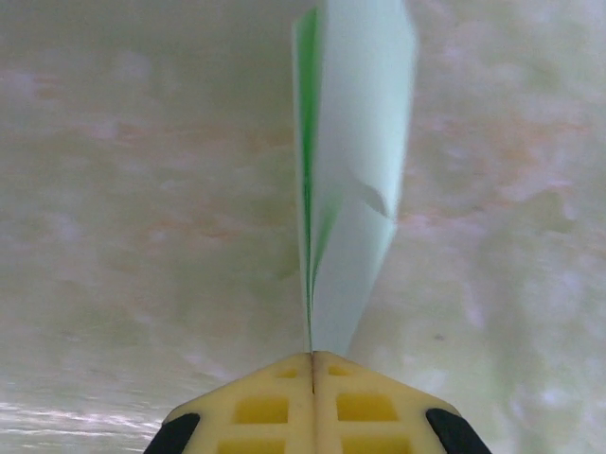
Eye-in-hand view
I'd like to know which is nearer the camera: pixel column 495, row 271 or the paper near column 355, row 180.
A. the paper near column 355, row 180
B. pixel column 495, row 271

A

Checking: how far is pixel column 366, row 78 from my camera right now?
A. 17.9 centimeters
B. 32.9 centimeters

A

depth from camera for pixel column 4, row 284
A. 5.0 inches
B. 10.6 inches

A

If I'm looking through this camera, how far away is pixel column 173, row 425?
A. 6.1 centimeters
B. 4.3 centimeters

A

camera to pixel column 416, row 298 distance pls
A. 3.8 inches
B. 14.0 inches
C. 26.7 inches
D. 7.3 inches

D

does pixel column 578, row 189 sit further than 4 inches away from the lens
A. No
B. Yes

B

